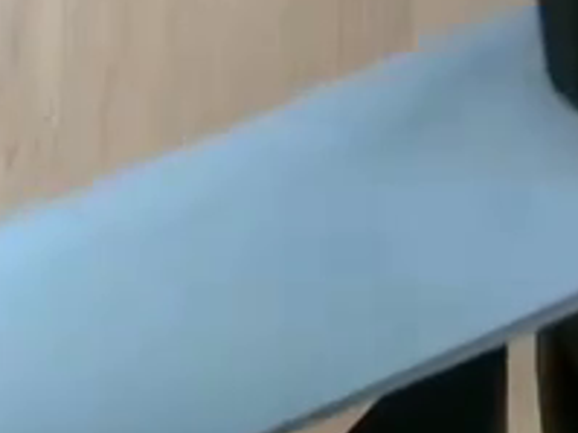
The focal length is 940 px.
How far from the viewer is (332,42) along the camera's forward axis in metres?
0.123

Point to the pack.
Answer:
(463, 341)

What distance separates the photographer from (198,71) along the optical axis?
125 mm

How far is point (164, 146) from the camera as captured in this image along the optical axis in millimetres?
126

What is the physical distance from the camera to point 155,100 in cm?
12.6

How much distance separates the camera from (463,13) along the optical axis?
0.122m

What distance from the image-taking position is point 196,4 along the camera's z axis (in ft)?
0.409

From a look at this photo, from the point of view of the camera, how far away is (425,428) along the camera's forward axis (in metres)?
0.073

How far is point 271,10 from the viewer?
12.4 cm
